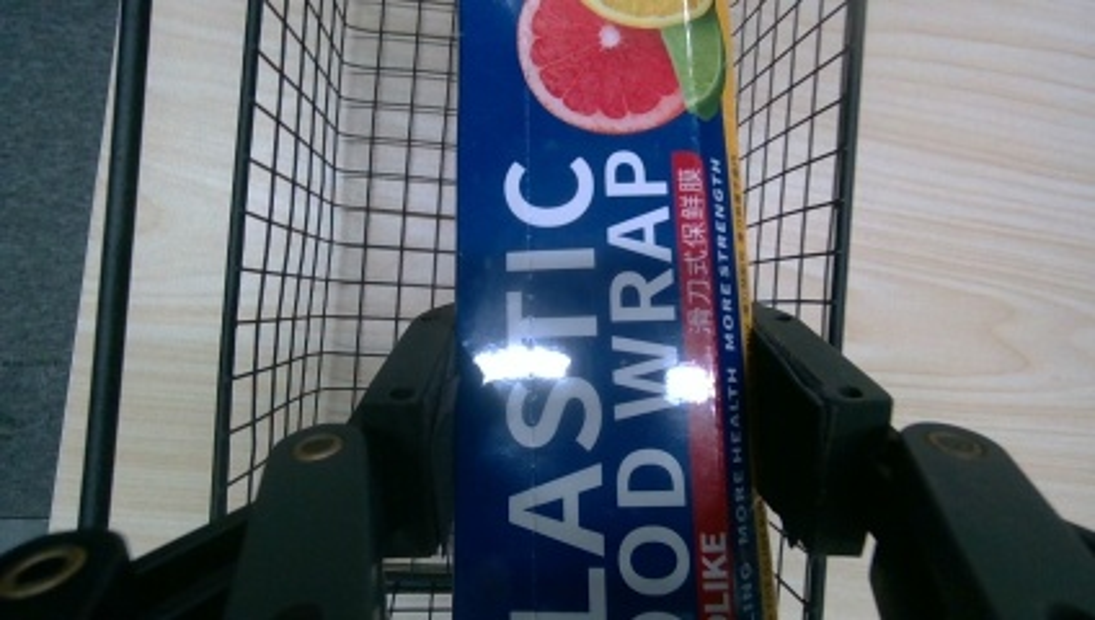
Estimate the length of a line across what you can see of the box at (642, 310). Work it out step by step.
True size: about 3.8 cm
Endpoints: (458, 310), (745, 310)
Apparent size = 745 - 458 = 287 px
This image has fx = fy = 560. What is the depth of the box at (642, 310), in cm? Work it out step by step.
Distance = focal length * true size / apparent size = 560 * 3.8 / 287 = 7.4 cm
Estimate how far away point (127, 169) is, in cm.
8.4
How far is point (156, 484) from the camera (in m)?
0.199
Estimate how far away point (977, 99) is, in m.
0.232
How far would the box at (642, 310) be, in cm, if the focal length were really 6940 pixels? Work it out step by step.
Distance = focal length * true size / apparent size = 6940 * 3.8 / 287 = 91.9 cm
